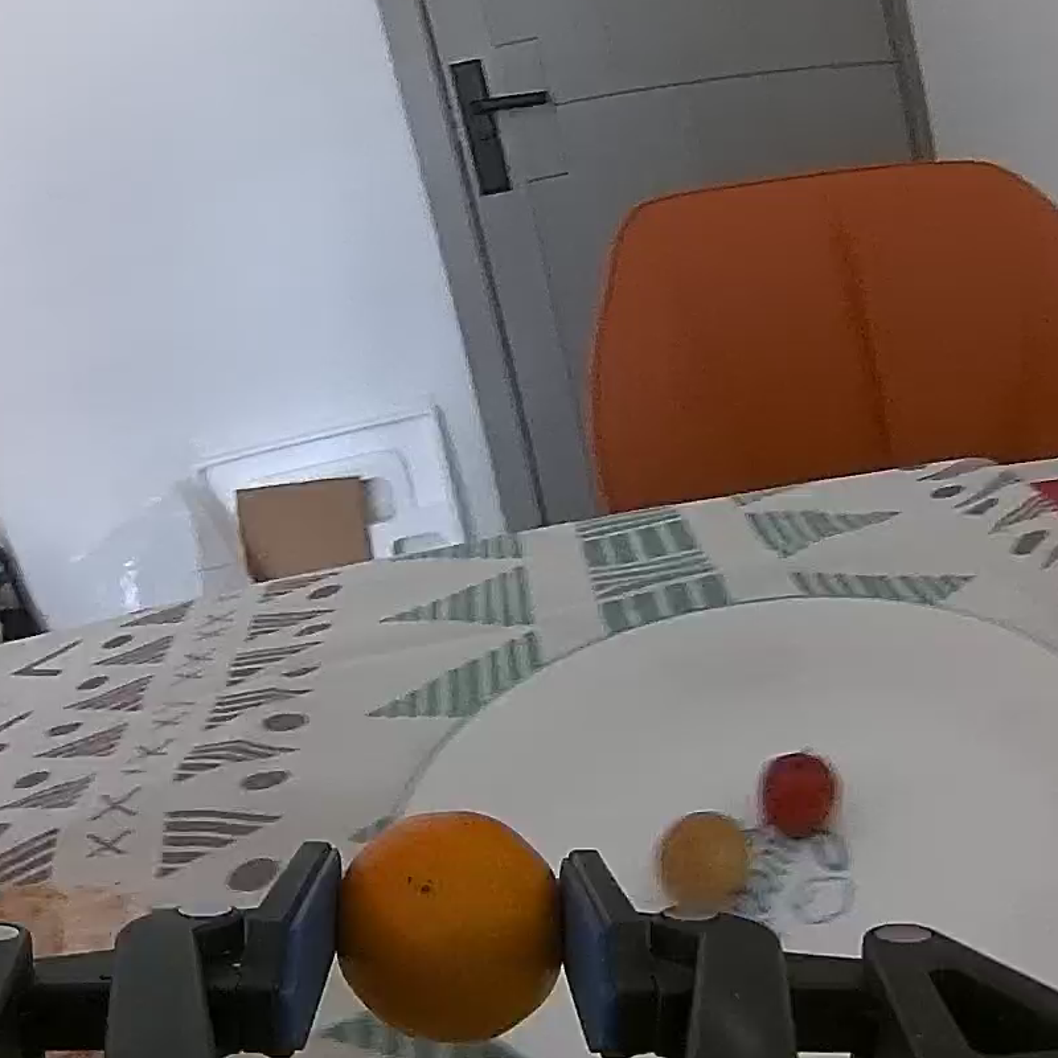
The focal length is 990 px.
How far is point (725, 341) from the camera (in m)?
0.704
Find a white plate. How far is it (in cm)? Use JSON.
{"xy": [1021, 684], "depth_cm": 26.1}
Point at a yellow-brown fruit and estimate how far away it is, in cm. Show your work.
Pixel: (706, 856)
Opposite edges: (655, 864), (753, 864)
Span in pixels = 753 - 655 = 98 px
Physical span: about 2.6 cm
Distance from the camera = focal length * physical span / span in pixels = 990 * 2.6 / 98 = 26.3 cm
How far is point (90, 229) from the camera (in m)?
1.618
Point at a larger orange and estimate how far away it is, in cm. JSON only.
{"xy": [448, 923], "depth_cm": 11.7}
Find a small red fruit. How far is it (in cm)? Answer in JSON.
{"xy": [799, 791], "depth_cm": 26.6}
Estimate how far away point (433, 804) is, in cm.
28.0
